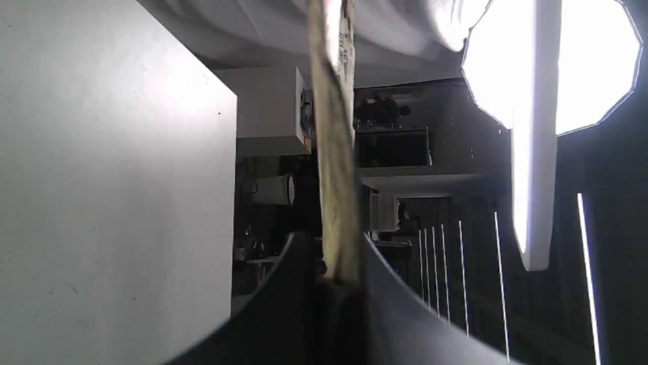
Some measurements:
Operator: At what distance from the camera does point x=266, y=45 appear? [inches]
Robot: 100.0 inches
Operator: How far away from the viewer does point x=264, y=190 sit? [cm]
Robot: 348.5 centimeters
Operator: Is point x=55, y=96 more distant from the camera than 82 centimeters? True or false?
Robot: false
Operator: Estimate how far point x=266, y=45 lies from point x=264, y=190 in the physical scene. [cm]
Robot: 129.4 centimeters
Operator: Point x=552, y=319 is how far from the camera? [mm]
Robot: 4305 millimeters
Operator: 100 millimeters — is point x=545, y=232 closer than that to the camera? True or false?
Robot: false
